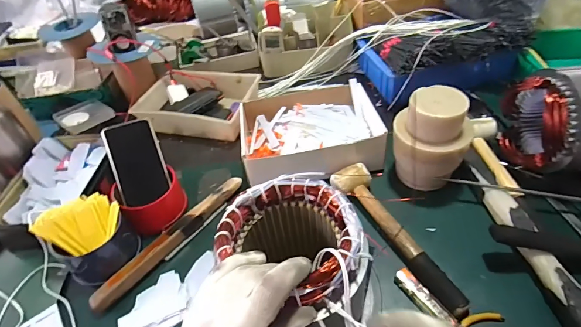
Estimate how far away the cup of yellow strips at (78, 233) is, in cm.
50.1
